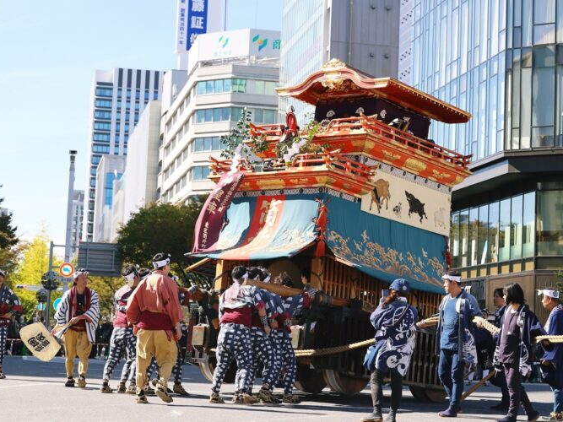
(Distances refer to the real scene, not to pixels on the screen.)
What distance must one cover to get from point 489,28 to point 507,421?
3294 cm

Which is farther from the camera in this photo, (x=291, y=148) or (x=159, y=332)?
(x=291, y=148)

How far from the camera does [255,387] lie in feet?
65.7

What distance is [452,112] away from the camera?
23.4m

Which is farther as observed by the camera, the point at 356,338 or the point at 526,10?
the point at 526,10

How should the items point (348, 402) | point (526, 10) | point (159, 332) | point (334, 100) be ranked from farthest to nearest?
point (526, 10)
point (334, 100)
point (348, 402)
point (159, 332)

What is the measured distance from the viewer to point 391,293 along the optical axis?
1313 cm

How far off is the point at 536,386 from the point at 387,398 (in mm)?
9566

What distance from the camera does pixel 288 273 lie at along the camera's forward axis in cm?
1992

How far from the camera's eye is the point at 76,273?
57.7ft

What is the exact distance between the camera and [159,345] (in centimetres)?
1432

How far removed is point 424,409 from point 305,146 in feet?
18.3

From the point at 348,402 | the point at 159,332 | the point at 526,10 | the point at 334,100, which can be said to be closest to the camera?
the point at 159,332

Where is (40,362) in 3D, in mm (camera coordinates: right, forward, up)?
(-6775, 28696, -4252)

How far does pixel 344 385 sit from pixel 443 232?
6.23 meters

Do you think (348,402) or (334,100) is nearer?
(348,402)

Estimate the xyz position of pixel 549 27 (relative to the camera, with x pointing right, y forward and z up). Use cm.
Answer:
(1067, 4091, 732)

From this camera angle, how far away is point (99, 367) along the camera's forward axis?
27.8 m

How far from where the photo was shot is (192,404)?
47.1 ft

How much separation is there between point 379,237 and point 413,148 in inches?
79.6

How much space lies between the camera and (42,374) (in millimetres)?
21222

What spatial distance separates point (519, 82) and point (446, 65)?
715 centimetres

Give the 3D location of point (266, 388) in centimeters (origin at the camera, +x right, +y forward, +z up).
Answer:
(-23, 1536, -267)
